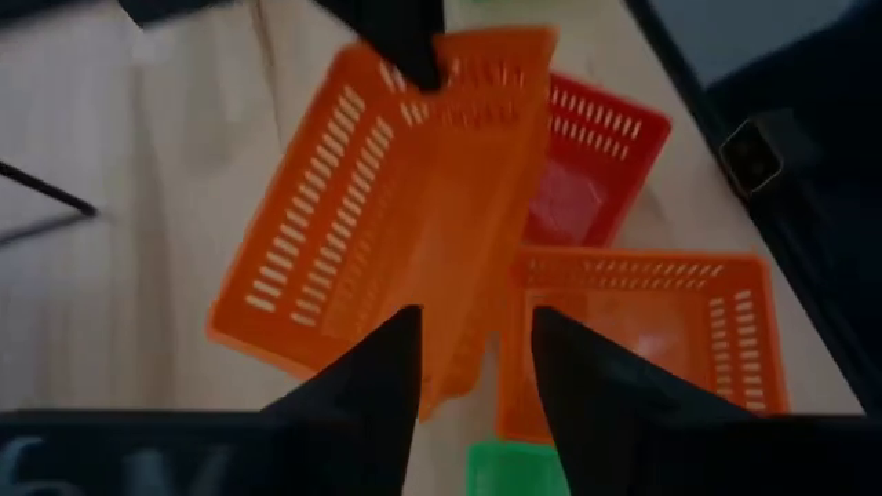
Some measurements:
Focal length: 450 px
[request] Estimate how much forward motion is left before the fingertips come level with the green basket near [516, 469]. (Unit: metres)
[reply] 0.130m
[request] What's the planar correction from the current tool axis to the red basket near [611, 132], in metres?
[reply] 0.115m right; 0.026m up
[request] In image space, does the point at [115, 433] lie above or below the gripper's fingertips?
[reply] Below
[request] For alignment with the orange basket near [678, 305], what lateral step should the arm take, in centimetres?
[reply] 15.7cm right
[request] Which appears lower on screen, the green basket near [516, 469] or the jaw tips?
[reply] The green basket near [516, 469]
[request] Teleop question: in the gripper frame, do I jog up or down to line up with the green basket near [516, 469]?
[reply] Down
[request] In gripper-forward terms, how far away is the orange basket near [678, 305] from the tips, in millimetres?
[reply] 189mm
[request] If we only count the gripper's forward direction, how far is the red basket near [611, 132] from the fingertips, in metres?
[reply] 0.250m
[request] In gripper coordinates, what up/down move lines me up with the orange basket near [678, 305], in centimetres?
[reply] 8.8cm down
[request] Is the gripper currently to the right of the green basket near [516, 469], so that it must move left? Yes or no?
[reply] No
